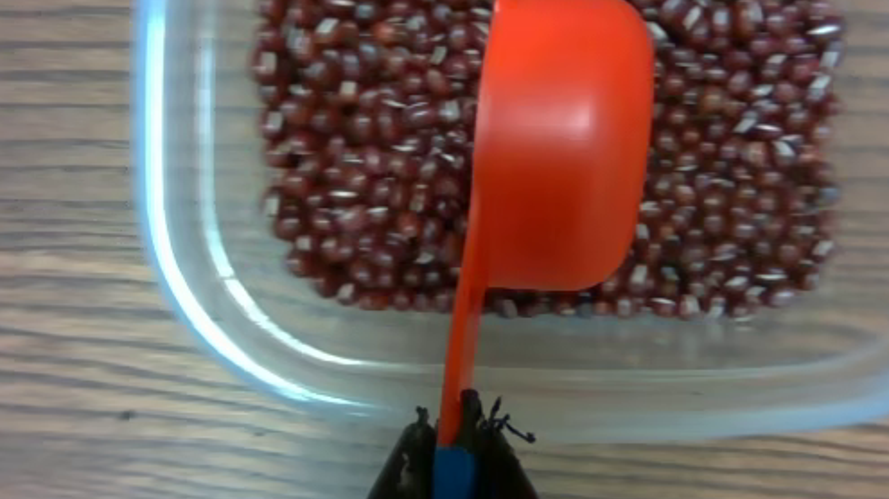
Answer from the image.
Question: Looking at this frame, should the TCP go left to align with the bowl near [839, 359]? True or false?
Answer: false

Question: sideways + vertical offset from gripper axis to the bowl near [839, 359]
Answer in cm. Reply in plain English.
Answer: You'd move 11.5 centimetres to the right and 3.7 centimetres down.

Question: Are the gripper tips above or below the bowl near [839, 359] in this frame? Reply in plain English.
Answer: In the frame, the gripper tips are below the bowl near [839, 359].

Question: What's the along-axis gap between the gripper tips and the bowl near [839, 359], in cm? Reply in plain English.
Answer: Roughly 7.9 centimetres ahead of the tips.

